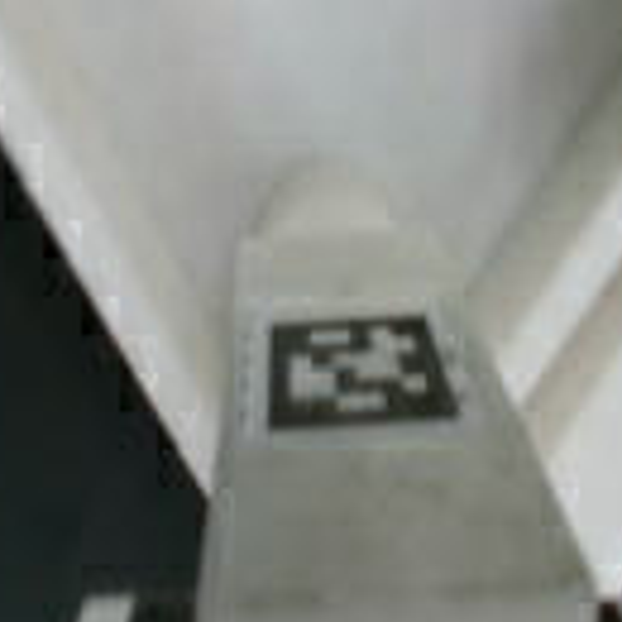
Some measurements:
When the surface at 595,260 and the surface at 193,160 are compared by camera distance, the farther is the surface at 193,160.
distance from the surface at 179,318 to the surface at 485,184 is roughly 64 mm
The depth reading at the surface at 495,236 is 157 mm.
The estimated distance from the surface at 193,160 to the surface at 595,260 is 78 mm.
